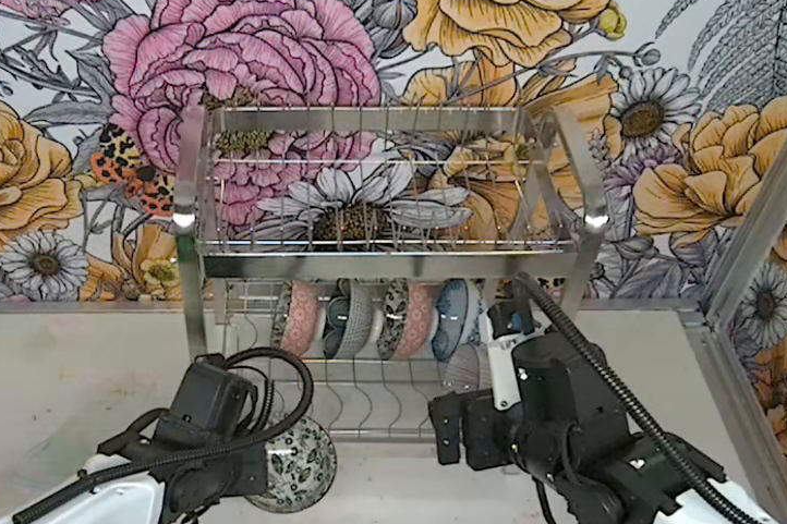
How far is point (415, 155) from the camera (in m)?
1.074
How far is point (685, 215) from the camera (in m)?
1.160
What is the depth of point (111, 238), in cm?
117.2
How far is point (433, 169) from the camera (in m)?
1.096
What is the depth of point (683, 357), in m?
1.196
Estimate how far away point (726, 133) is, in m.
1.063
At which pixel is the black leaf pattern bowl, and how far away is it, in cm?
(396, 301), 115.6 cm
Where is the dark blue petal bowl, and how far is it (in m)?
(351, 315), 1.060 m
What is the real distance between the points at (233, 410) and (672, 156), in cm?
72.5
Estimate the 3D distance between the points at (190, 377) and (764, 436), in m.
0.869
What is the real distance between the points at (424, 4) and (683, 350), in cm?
63.1
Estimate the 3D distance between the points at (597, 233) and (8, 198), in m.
0.758
